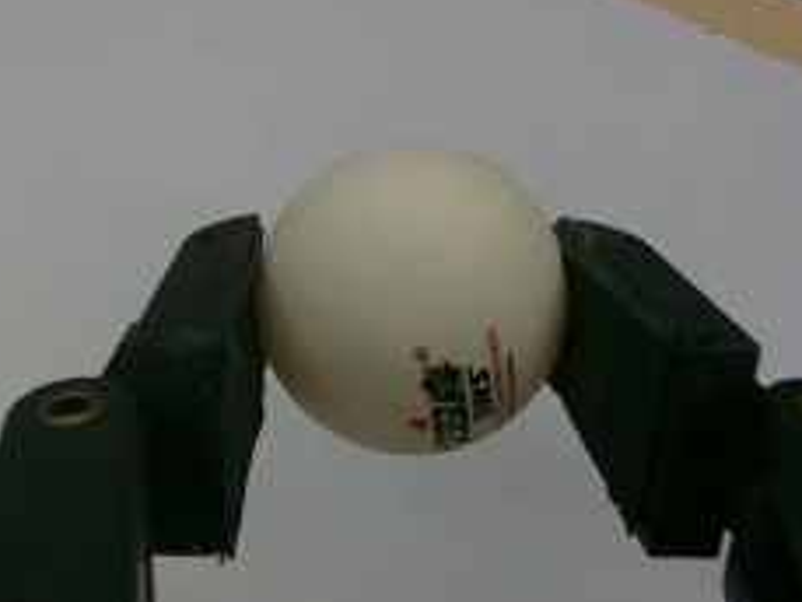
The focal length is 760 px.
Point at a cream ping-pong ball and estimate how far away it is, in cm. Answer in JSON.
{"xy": [411, 302], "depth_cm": 7.6}
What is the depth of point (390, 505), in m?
0.202
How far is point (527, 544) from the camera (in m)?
0.199
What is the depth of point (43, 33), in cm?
29.3
